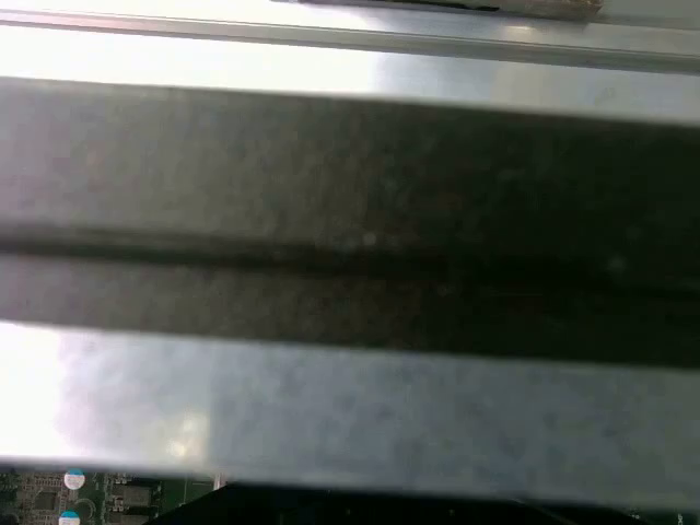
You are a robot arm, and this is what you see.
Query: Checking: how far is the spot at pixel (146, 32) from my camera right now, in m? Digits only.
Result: 0.204
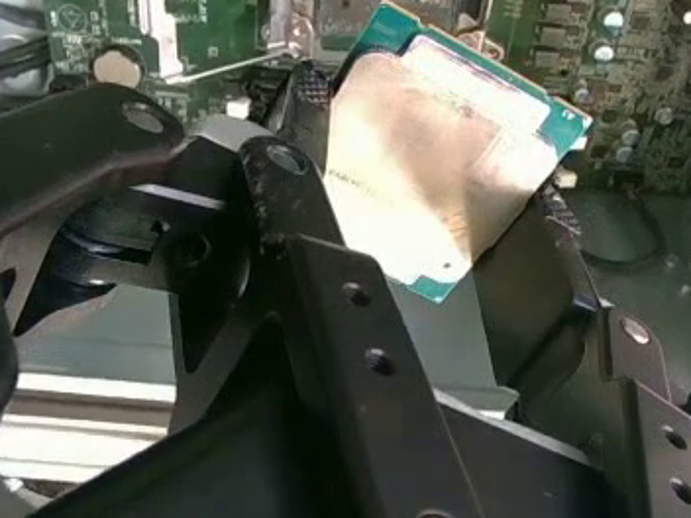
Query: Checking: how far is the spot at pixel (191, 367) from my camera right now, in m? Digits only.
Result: 0.105
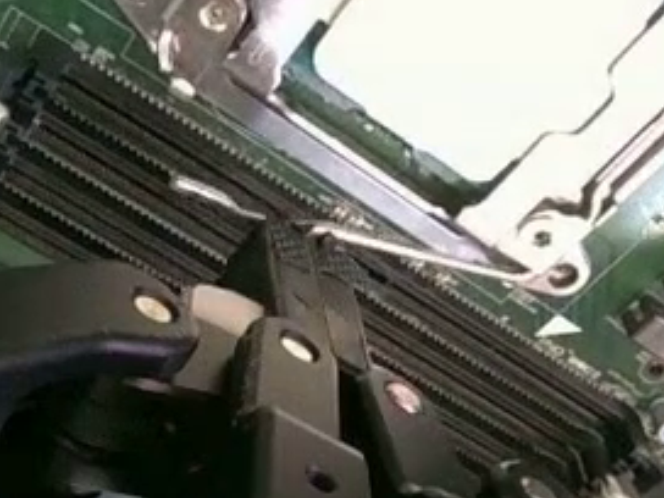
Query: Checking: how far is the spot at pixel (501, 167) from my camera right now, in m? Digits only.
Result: 0.169
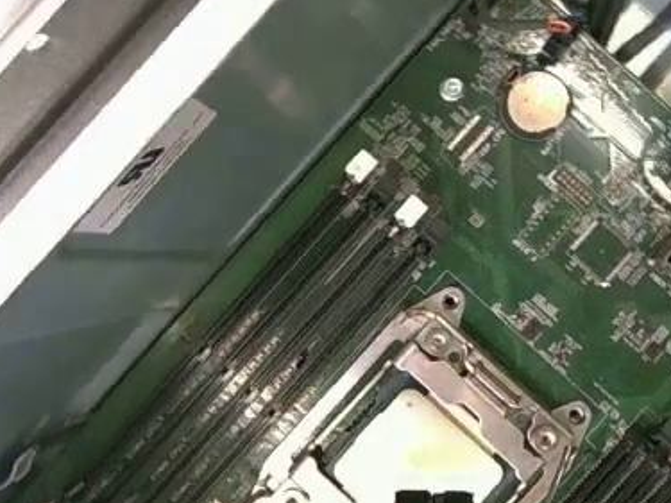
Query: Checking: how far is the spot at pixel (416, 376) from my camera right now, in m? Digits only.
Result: 0.224
